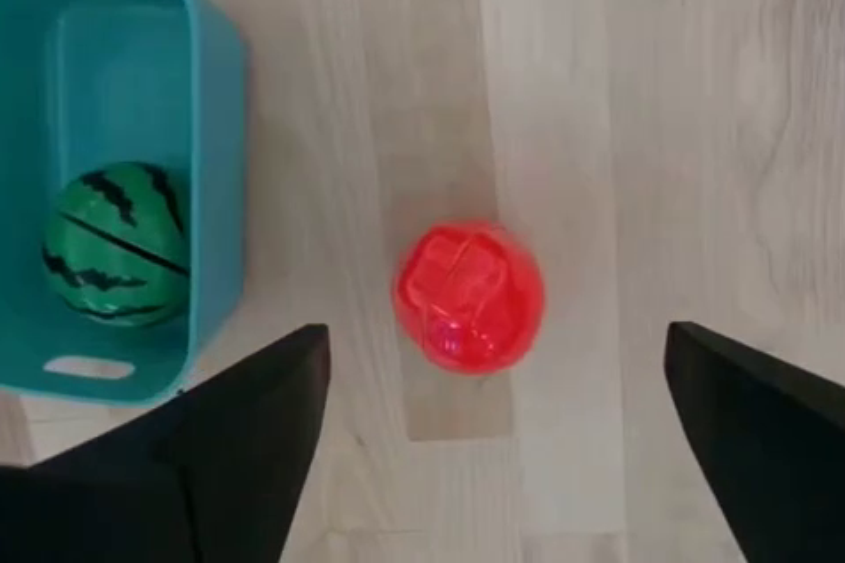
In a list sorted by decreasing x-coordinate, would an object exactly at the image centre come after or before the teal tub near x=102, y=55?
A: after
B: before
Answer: B
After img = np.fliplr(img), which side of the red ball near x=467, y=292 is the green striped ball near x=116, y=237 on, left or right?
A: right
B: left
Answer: A
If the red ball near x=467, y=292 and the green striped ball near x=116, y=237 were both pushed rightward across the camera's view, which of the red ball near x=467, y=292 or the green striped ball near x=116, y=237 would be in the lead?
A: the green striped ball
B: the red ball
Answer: B
